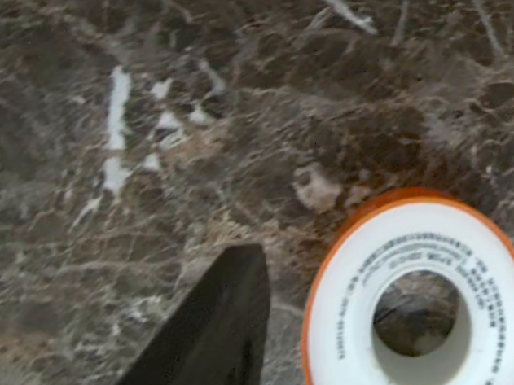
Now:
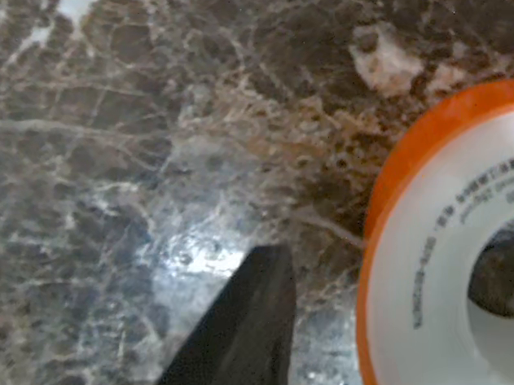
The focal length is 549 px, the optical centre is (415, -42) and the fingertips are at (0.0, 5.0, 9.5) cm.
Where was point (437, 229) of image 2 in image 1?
[349, 292]
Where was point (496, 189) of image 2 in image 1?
[382, 261]
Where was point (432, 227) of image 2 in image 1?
[345, 291]
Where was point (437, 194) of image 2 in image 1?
[346, 270]
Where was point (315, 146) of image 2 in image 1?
[275, 253]
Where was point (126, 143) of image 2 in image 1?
[151, 269]
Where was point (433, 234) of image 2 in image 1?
[346, 295]
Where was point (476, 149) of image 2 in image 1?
[368, 237]
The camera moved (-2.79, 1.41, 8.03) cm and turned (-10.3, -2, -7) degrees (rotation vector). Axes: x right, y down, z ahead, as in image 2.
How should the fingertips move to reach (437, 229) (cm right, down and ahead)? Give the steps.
Same point in image 1: (349, 292)
Lens distortion: small
With the camera's turn undone = (349, 292) rotated by (10.3, 2, 7) degrees = (342, 160)
Shift in x = 342 − 437 = -95 px
Pixels from centre = 342 − 415 = -73 px
Depth = (focal length × move right − pixels from centre × move ahead) / shift = (549 × (-2.79) − (-73) × 8.03) / (-95) = (-1531.71 − (-586.19)) / (-95) = -945.52 / (-95) = 10.0 cm
Right of the camera ≈ 0.4 cm
Down from the camera ≈ 4.6 cm
Offset = (right, down, depth) − fingertips = (0.4, 4.6, 10.0) − (0.0, 5.0, 9.5) = (0.4, -0.4, 0.5) cm
Between the fingers? maybe
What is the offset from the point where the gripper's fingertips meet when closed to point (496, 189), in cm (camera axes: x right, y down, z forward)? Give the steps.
Same point in image 1: (382, 261)
Lens distortion: small
With the camera's turn undone = (382, 261) rotated by (10.3, 2, 7) degrees = (375, 138)
Shift in x = 375 − 496 = -121 px
Pixels from centre = 375 − 415 = -40 px
Depth = (focal length × move right − pixels from centre × move ahead) / shift = (549 × (-2.79) − (-40) × 8.03) / (-121) = (-1531.71 − (-321.2)) / (-121) = -1210.51 / (-121) = 10.0 cm
Right of the camera ≈ 1.5 cm
Down from the camera ≈ 3.9 cm
Offset = (right, down, depth) − fingertips = (1.5, 3.9, 10.0) − (0.0, 5.0, 9.5) = (1.5, -1.1, 0.5) cm
Between the fingers? maybe
